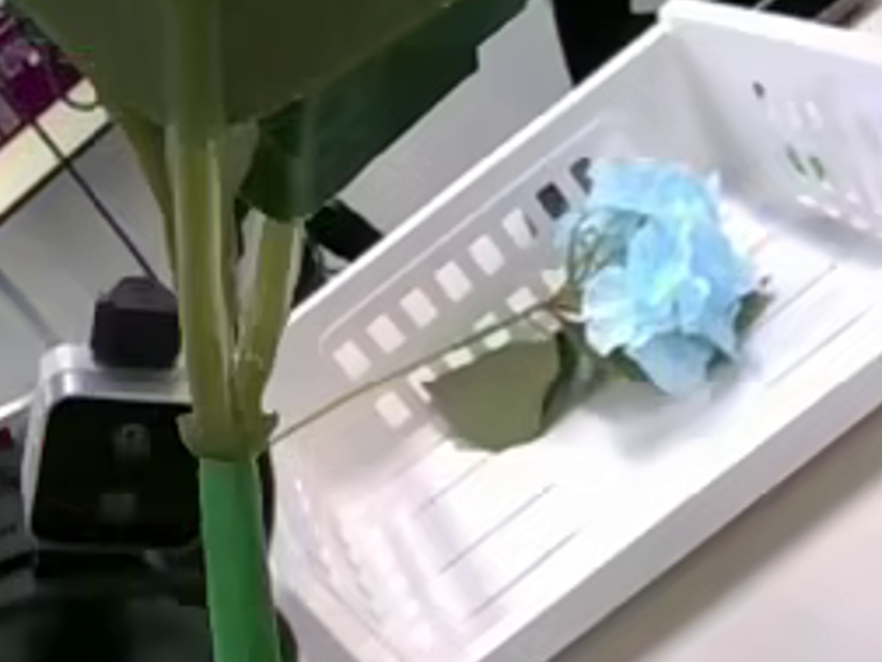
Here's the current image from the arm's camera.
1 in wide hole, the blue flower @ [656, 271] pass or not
no

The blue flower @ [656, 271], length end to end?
4.7 in.

